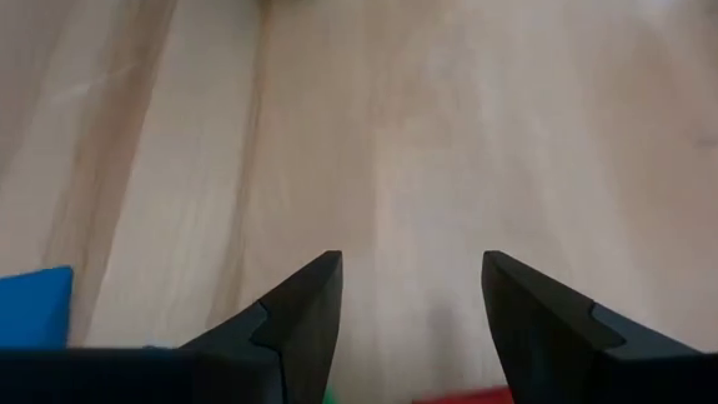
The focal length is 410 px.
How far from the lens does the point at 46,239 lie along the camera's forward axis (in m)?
0.146

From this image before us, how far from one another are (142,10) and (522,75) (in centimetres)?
18.0

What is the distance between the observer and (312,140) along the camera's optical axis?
0.534 feet

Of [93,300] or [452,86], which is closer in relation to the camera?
[93,300]

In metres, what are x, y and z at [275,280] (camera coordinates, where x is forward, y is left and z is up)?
(0.139, 0.028, -0.026)

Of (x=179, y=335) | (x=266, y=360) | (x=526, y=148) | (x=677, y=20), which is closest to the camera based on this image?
(x=266, y=360)

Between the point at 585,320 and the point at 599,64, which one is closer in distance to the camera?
the point at 585,320

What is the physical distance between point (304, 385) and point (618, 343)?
0.052 meters

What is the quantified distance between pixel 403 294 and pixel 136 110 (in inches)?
5.16

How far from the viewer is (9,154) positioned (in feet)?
0.530

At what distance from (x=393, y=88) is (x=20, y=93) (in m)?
0.157

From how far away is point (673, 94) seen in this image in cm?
17.1

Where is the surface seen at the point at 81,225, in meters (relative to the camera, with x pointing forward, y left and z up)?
(0.148, 0.099, -0.008)

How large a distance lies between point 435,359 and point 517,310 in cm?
5.3

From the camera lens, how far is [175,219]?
14.9cm

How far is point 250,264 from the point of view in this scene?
141mm

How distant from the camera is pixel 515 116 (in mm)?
167

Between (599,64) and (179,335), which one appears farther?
(599,64)

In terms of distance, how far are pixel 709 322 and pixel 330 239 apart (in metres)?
0.131

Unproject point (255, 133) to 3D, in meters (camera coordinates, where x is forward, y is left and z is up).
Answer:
(0.165, 0.041, 0.028)

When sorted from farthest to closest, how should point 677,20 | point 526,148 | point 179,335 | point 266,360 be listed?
point 677,20, point 526,148, point 179,335, point 266,360

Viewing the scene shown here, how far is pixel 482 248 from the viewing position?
143 mm

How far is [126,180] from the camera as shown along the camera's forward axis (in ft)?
0.512
